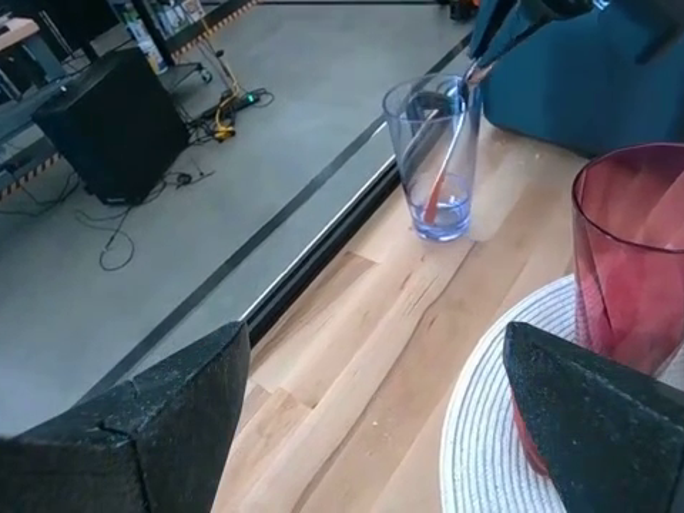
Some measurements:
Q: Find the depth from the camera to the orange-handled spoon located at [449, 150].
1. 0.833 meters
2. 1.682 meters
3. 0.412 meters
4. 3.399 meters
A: 3
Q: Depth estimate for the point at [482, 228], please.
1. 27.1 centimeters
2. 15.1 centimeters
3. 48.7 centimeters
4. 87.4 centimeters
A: 3
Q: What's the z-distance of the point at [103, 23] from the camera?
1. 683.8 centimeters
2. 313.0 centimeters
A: 2
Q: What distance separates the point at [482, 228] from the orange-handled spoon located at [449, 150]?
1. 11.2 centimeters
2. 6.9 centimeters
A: 1
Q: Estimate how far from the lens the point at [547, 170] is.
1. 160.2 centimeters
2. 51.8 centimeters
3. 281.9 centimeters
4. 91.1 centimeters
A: 2
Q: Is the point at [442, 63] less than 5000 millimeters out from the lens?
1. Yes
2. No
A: 1
